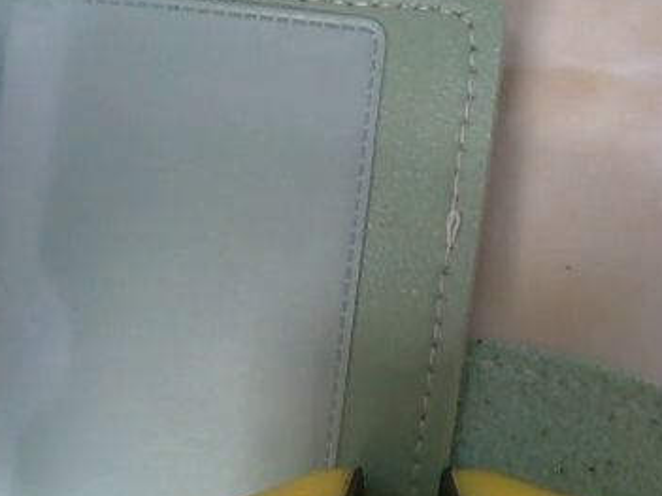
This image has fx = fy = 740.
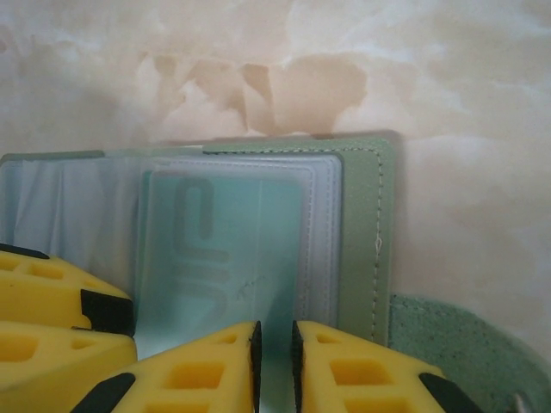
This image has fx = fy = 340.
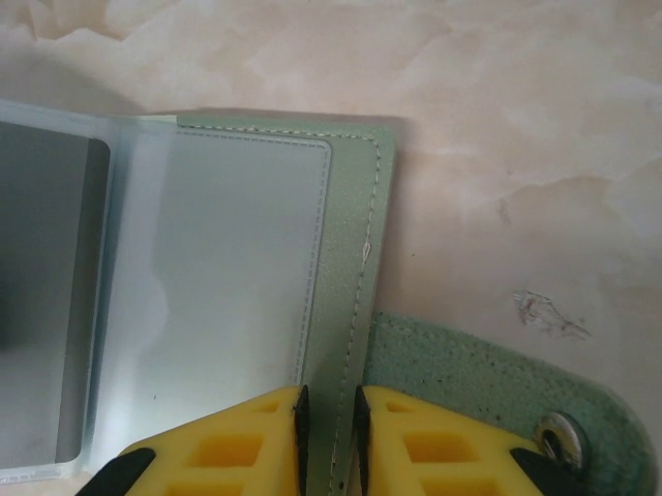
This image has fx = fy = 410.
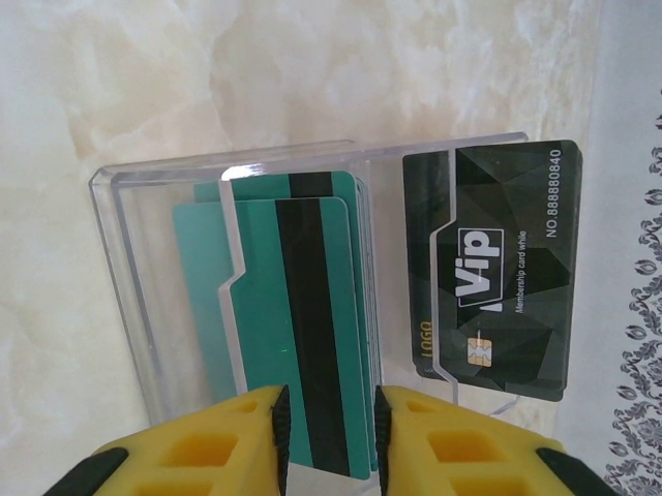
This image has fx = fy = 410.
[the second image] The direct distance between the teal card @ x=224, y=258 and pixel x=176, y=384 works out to 4 cm.
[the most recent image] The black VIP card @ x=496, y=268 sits 14 cm from the camera.
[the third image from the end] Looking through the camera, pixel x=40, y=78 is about 14 cm away.
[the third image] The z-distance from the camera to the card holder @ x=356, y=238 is 9 cm.
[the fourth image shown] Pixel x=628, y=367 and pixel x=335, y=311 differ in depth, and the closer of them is pixel x=335, y=311.
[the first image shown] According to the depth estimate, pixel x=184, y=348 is 10 cm from the camera.
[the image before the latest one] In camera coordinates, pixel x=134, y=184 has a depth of 11 cm.
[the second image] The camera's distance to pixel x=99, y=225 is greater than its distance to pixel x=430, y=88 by 3 cm.
